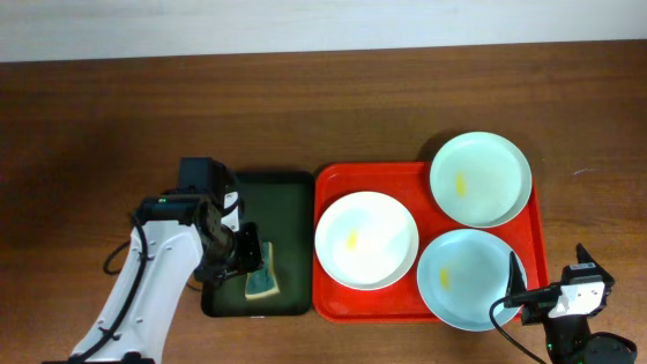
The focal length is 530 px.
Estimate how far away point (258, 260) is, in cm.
74.4
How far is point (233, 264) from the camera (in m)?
0.737
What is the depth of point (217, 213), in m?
0.633
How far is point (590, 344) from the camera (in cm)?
60.8
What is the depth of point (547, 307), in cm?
70.0
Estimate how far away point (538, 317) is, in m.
0.727
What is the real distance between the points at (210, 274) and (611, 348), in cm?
52.7
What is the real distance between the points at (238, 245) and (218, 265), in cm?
4.0
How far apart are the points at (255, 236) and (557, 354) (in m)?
0.443
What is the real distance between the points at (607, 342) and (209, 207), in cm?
48.3
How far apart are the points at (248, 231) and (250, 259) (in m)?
0.041
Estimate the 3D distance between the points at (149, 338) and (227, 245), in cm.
25.5
